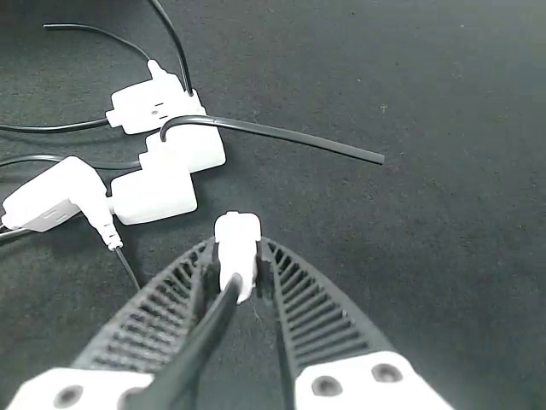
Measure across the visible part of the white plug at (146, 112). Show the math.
Actual size ≈ 5.3 cm
Endpoints: (125, 132), (179, 82)
Size in the image = √((179 - 125)² + (132 - 82)²) = 74 px
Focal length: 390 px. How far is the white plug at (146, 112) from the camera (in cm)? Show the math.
Distance = focal length × actual size / size in the image = 390 × 5.3 / 74 = 27.9 cm
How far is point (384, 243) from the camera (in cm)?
23.8
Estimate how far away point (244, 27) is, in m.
0.34
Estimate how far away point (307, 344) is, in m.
0.09
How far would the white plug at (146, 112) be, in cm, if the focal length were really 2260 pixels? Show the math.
Distance = focal length × actual size / size in the image = 2260 × 5.3 / 74 = 161.9 cm
